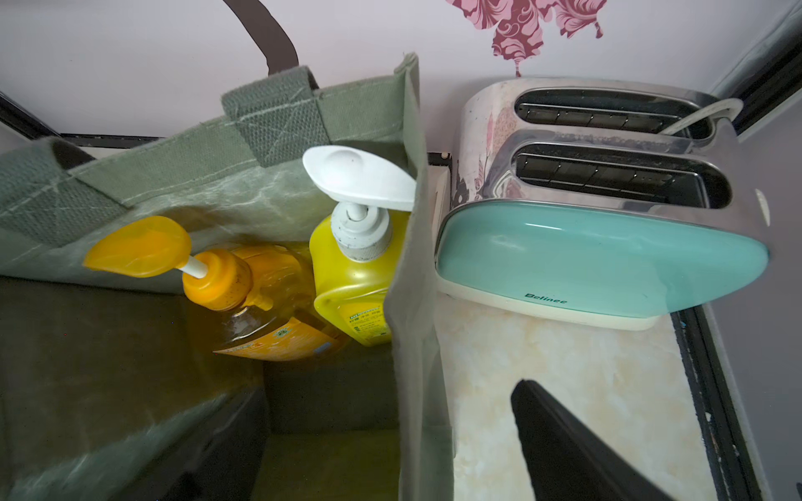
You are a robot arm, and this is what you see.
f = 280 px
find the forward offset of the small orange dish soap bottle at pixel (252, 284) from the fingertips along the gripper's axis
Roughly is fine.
11 centimetres or so.
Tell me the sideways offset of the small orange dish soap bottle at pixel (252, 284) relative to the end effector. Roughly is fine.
11 centimetres to the left or so.
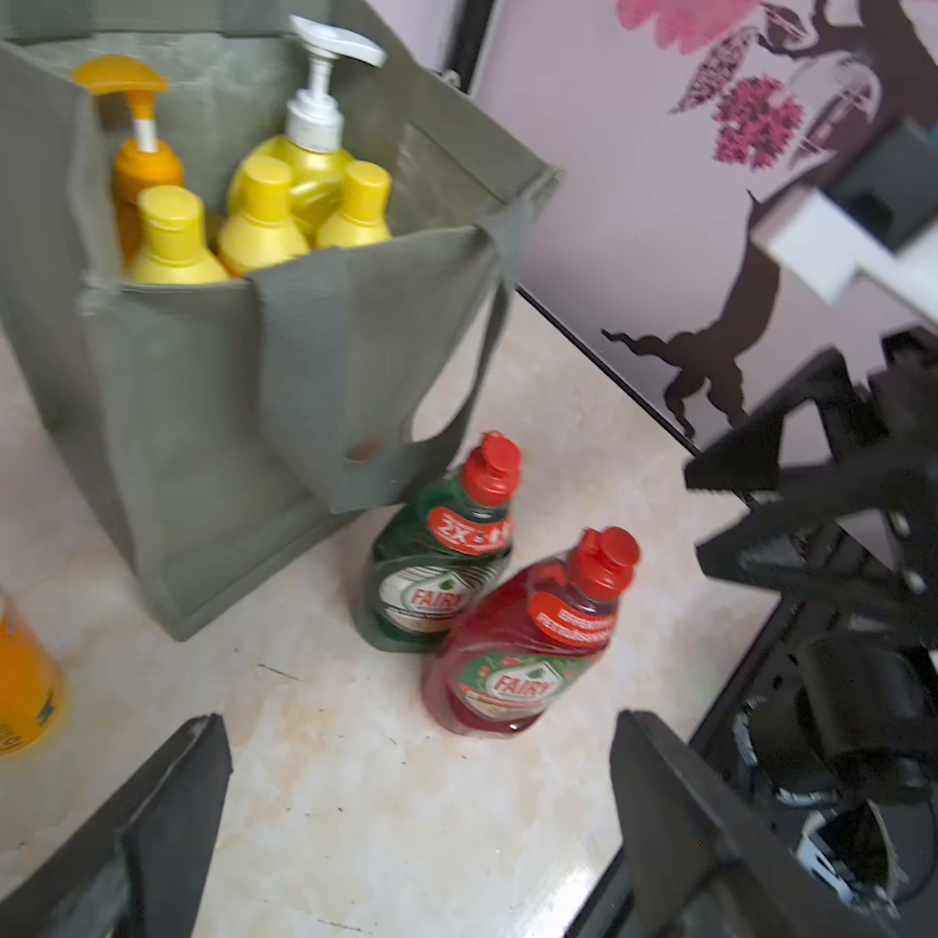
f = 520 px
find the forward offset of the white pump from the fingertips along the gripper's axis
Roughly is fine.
34 centimetres or so.
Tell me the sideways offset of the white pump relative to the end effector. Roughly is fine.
7 centimetres to the left or so.
